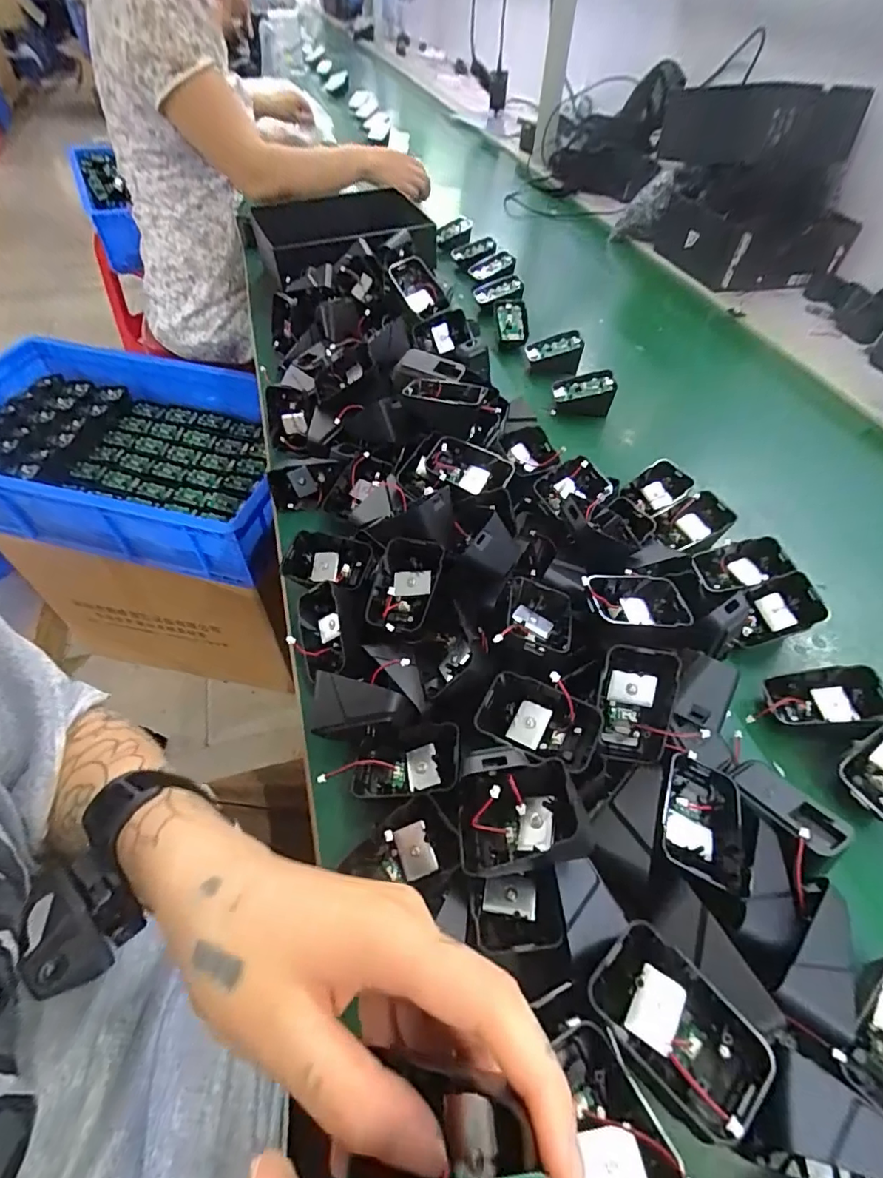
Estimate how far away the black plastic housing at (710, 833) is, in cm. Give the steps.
Opposite edges: (674, 755), (746, 894)
Real span ≈ 9.1 cm
Span in the image = √((746 − 674)² + (894 − 755)²) = 157 px
Focal length ≈ 520 px
Distance = focal length × real span / span in the image = 520 × 9.1 / 157 = 30.1 cm
